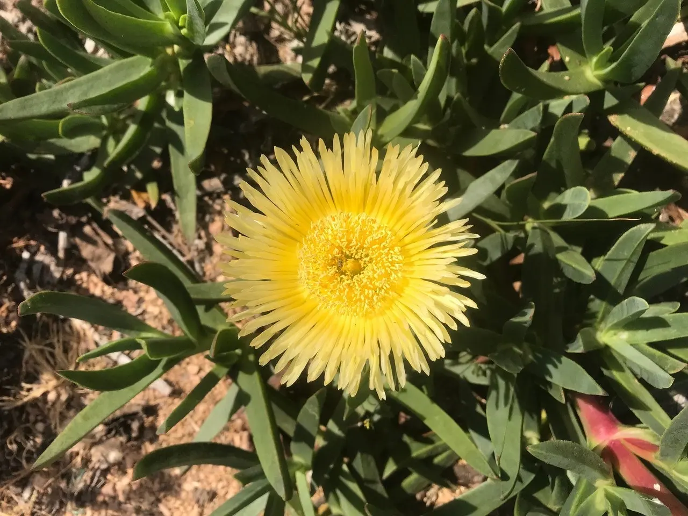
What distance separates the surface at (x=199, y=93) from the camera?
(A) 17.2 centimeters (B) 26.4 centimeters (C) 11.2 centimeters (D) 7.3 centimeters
B
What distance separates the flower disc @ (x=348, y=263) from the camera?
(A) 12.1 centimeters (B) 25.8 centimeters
B
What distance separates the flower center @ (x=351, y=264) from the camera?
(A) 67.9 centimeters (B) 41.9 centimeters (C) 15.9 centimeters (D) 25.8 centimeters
D
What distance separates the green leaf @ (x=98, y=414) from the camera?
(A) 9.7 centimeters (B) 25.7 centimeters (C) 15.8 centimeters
B
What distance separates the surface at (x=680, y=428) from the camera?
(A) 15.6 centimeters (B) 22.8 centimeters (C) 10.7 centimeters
B
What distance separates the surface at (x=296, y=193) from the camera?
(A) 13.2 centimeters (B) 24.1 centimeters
B
